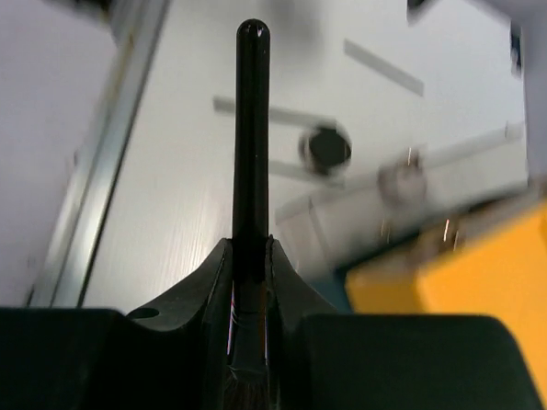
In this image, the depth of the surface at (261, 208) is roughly 12.4 cm.
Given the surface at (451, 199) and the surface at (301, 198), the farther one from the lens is the surface at (451, 199).
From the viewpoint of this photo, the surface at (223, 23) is 46.5 cm away.
